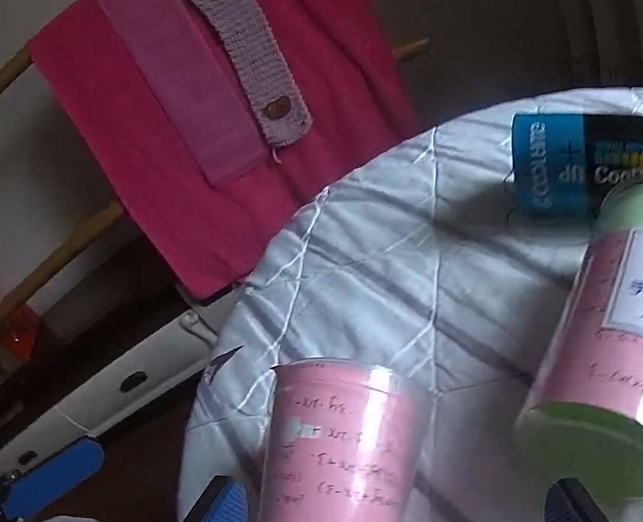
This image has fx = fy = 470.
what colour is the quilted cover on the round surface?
pale silvery white

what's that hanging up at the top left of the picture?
it's a piece of cloth that looks like a towel, draped over a wooden rail.

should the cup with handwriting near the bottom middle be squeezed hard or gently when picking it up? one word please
gently

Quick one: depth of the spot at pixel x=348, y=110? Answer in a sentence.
The spot at pixel x=348, y=110 sits about 39.3 inches away.

